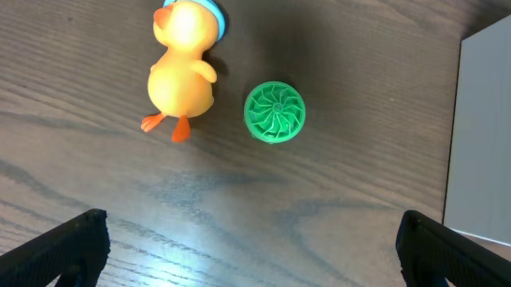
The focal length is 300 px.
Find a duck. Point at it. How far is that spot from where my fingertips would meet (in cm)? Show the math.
Where the fingertips would meet: at (245, 227), depth ≈ 9.5 cm
Duck: at (189, 21), depth ≈ 23.6 cm
Ahead = object depth - fingertip depth = 23.6 - 9.5 = 14.1 cm
Right of the fingertips ≈ -4.6 cm
Down from the fingertips ≈ -11.0 cm
Total distance = sqrt(ahead^2 + right^2 + down^2) = sqrt(14.1^2 + (-4.6)^2 + (-11.0)^2) = 18.5 cm
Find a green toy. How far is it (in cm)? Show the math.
Pixel: (275, 105)
Edges: (274, 81), (274, 143)
Size in the image = 143 - 81 = 62 px
Physical size ≈ 5.2 cm
Distance = focal length * physical size / size in the image = 300 * 5.2 / 62 = 25.2 cm
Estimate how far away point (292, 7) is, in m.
0.297
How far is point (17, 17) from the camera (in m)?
0.271
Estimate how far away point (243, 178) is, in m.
0.266
